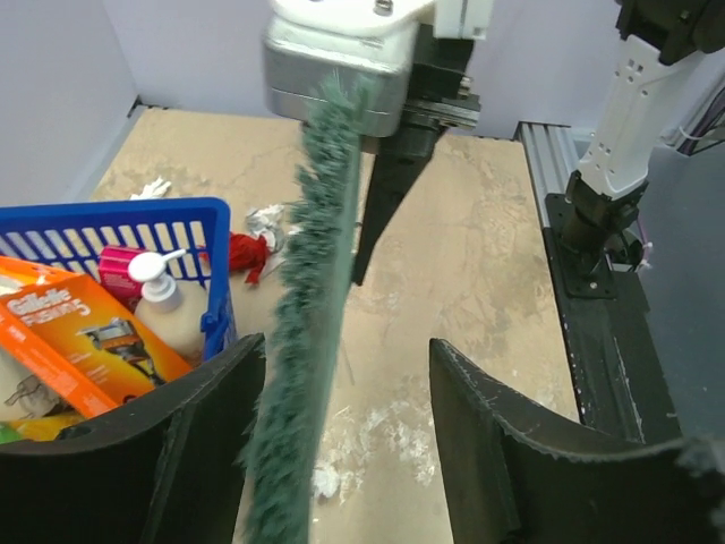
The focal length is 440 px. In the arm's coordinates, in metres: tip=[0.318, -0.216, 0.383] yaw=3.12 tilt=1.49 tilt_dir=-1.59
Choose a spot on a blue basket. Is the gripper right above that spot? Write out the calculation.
Blue basket: at (59, 235)
Where the gripper would land: (357, 520)
Error right in the image ≈ -0.283 m
Error up in the image ≈ 0.213 m
Image right, in the arm's axes = (cos(yaw), sin(yaw)) = (cos(3.12), sin(3.12)) = (-1.000, 0.022)
Image up, in the arm's axes = (-sin(yaw), cos(yaw)) = (-0.022, -1.000)
Move = error right × image right + error up × image up = -0.283 × (-1.000, 0.022) + 0.213 × (-0.022, -1.000) = (0.278, -0.219) m
Goal = tip + move = (0.318, -0.216) + (0.278, -0.219) = (0.596, -0.435) m
Length of the move = √(0.278² + (-0.219)²) = 0.354 m
Lined up (within 0.02 m)? 0.354 ≥ 0.02, so no
